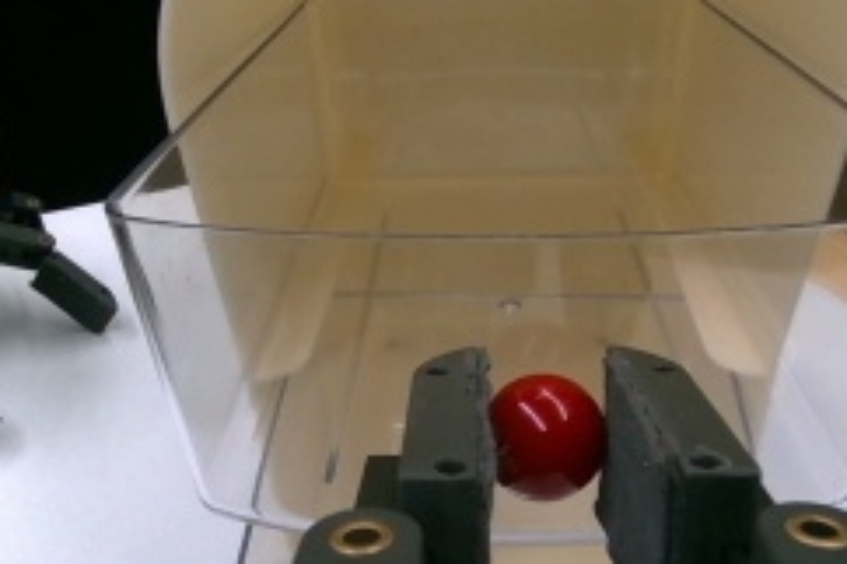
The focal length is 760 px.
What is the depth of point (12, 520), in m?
0.288
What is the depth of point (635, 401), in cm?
9.1
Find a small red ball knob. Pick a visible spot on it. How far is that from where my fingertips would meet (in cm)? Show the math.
Where the fingertips would meet: pixel (538, 401), depth ≈ 11.2 cm
Small red ball knob: pixel (547, 432), depth ≈ 10.3 cm
Ahead = object depth - fingertip depth = 10.3 - 11.2 = -0.9 cm
Right of the fingertips ≈ 0.1 cm
Down from the fingertips ≈ 0.4 cm
Distance = √(ahead² + right² + down²) = √((-0.9)² + 0.1² + 0.4²) = 1.0 cm
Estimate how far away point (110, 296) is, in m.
0.378
